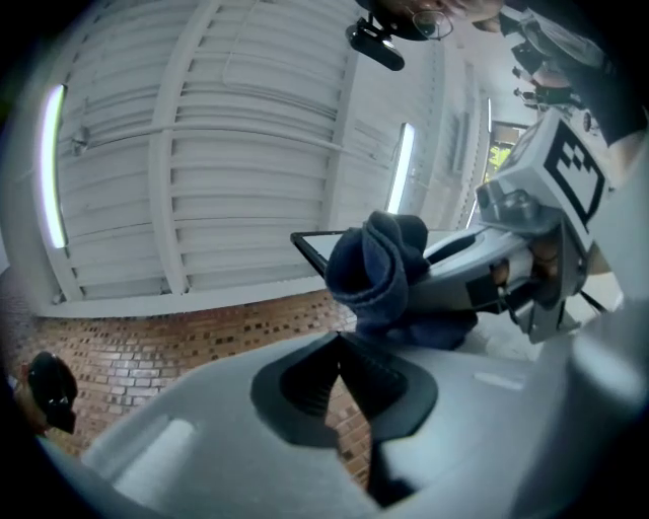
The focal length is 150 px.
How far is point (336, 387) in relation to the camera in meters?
0.64

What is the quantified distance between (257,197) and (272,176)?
205 millimetres

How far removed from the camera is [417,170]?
1.85 meters

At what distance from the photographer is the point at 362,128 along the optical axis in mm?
1218

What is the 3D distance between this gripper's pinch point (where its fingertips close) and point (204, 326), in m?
1.08

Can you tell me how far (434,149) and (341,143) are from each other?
1.60 metres

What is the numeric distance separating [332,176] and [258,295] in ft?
3.76

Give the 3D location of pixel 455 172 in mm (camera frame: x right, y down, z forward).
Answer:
(2210, -1548, 2043)

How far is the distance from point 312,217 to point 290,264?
0.53m

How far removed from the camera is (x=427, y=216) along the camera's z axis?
7.865ft

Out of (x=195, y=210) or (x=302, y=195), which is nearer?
(x=195, y=210)

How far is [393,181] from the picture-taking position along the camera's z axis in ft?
4.08

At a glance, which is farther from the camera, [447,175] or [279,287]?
[447,175]

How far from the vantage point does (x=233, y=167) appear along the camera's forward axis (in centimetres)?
92.7

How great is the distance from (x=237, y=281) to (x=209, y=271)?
0.28 metres

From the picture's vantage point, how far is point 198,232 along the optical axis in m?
0.98

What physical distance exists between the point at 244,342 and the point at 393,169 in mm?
1736

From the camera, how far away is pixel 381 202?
1767 mm

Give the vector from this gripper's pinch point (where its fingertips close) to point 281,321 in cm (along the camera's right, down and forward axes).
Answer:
(-32.8, 35.0, 82.6)

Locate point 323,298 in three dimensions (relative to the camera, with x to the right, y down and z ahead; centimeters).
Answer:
(-5.2, 30.8, 120.6)

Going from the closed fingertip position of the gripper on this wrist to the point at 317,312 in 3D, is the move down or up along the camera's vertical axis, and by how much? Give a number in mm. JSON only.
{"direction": "down", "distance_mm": 325}

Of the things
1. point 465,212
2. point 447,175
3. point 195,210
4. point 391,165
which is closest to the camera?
point 195,210

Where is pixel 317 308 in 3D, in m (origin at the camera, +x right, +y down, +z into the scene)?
(-0.093, 0.360, 1.103)

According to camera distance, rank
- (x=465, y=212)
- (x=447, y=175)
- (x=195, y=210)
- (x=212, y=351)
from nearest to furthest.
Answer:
(x=212, y=351)
(x=195, y=210)
(x=447, y=175)
(x=465, y=212)

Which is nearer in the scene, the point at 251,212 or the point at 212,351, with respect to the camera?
the point at 212,351

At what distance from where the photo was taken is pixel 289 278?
5.333 ft

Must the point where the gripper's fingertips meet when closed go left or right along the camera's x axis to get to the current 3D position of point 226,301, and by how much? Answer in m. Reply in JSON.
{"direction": "left", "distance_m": 0.768}
